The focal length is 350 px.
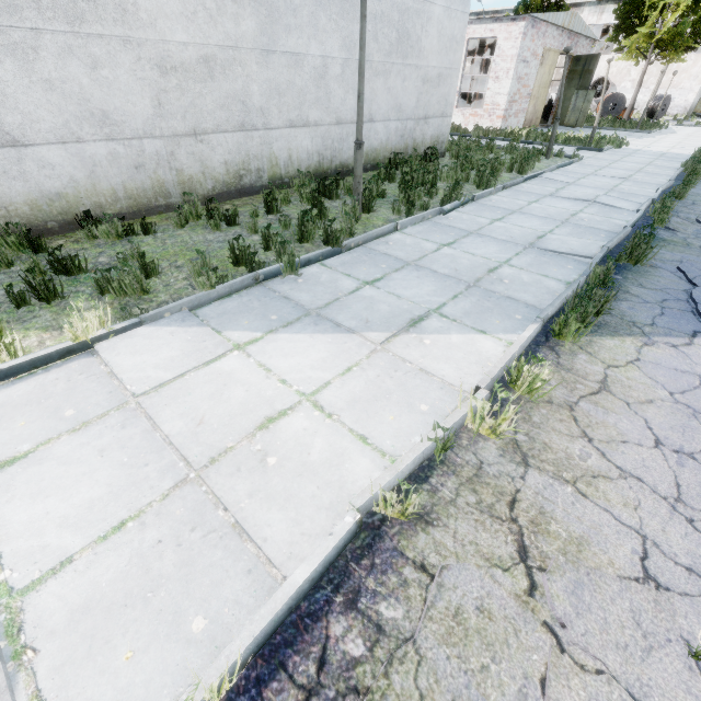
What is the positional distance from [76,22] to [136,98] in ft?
3.35

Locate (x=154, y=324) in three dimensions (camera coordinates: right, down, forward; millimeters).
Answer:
(-2054, -270, 3682)

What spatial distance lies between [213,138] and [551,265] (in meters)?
6.68

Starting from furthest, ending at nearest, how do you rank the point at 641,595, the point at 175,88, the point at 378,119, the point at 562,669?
the point at 378,119, the point at 175,88, the point at 641,595, the point at 562,669

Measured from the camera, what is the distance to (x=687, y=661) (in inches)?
64.9

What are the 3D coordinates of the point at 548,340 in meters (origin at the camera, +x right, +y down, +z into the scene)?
(2.11, -0.11, 3.73)

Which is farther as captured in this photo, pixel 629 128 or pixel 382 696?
pixel 629 128

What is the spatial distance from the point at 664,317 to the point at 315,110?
8196 millimetres

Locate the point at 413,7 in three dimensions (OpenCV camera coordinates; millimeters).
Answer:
(1656, -9031, 9219)

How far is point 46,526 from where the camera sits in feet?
6.78

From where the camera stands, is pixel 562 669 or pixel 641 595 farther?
pixel 641 595

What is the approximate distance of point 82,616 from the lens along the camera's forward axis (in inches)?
68.1

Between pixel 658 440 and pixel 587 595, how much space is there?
1558 millimetres

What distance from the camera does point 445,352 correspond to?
11.5 feet

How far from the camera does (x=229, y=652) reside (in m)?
1.52

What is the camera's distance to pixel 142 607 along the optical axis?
1.76 metres

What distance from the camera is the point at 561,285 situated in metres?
4.79

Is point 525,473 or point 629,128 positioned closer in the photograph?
point 525,473

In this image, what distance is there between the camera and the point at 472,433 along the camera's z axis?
270cm

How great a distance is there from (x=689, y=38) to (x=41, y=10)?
122 ft

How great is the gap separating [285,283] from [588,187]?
31.6 feet

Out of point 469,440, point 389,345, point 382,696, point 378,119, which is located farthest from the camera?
point 378,119

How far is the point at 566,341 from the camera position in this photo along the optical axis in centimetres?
365
